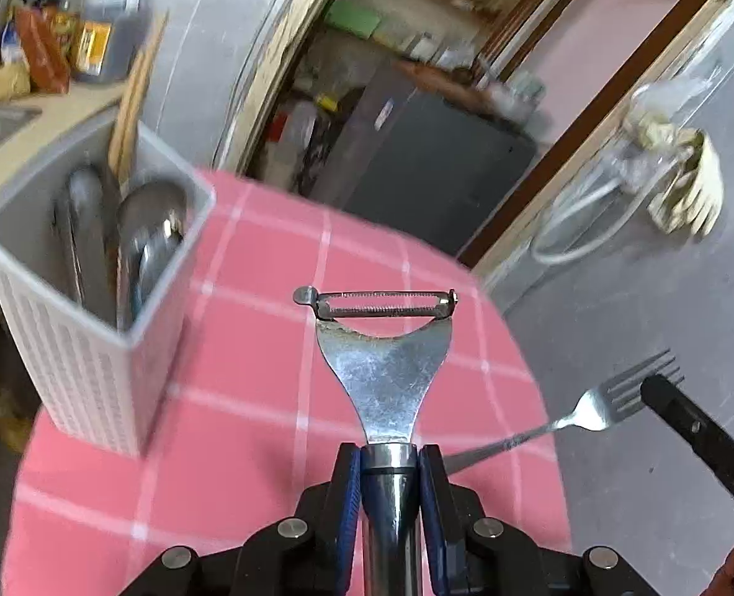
The pink tabletop at x=246, y=311 appears at a camera distance of 0.328 metres.
The Euclidean distance from the pink tabletop at x=246, y=311 to the peeler at x=386, y=354 measures 0.227 metres.
From where the picture was taken, the spot at pixel x=485, y=382 is about 0.399 metres away.
